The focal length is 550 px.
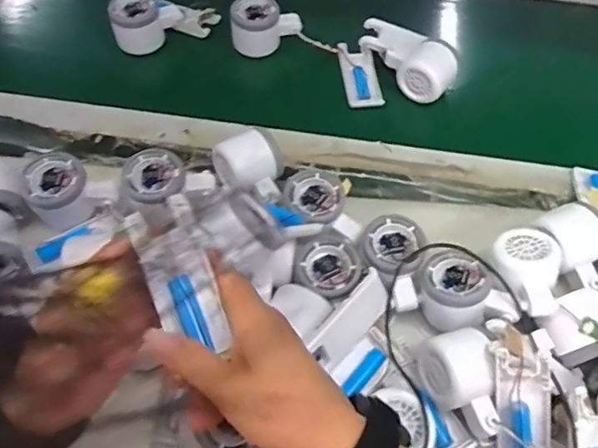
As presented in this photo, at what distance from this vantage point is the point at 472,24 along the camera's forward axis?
29.14 inches

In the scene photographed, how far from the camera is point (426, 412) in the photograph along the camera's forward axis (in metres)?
0.413

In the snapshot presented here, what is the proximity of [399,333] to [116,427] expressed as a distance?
9.99 inches

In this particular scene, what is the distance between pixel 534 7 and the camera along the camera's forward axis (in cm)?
74.0

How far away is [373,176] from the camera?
585 mm

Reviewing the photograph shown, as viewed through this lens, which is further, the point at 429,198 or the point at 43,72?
the point at 43,72

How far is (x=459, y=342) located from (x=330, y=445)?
192 mm

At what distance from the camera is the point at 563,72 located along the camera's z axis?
72.5cm

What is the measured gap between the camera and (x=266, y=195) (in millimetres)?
535

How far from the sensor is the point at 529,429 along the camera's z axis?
0.417m

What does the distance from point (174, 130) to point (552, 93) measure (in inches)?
19.51

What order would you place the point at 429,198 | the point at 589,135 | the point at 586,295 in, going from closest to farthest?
the point at 586,295 < the point at 429,198 < the point at 589,135

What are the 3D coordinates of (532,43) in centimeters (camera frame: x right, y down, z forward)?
(31.2, -24.1, 73.1)

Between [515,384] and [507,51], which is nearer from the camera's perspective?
[515,384]

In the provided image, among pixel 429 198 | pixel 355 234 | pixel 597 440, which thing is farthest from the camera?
pixel 429 198

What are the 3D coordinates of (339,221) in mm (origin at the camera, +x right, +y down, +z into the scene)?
(39, -2, 522)

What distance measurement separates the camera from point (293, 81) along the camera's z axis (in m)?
0.718

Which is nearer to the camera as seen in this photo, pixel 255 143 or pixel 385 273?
pixel 385 273

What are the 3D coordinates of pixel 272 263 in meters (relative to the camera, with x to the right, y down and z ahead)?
(-0.023, 0.034, 0.471)

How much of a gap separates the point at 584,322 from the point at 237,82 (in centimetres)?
49.2

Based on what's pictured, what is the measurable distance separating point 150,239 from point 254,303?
0.077 m

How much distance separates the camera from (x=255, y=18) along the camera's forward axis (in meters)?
0.650

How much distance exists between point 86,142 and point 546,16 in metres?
0.612
